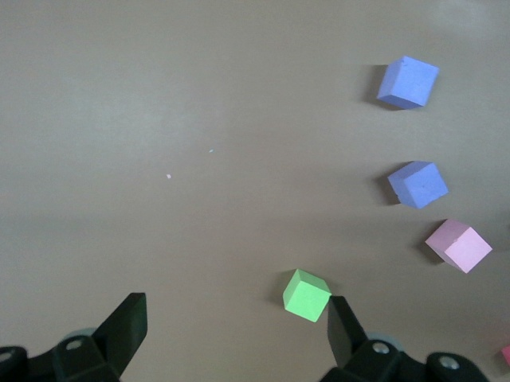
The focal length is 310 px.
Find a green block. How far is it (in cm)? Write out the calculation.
Position in the image: (307, 294)
Edge pixels: (296, 315), (315, 276)
Size in pixels = √((315 − 296)² + (315 − 276)²) = 43 px
Actual size ≈ 7.7 cm
Depth = focal length × actual size / size in pixels = 310 × 7.7 / 43 = 55.5 cm
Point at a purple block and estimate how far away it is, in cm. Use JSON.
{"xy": [456, 242], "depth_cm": 52.5}
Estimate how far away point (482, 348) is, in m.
0.625
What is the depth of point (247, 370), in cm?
62.4
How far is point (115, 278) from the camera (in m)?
0.588
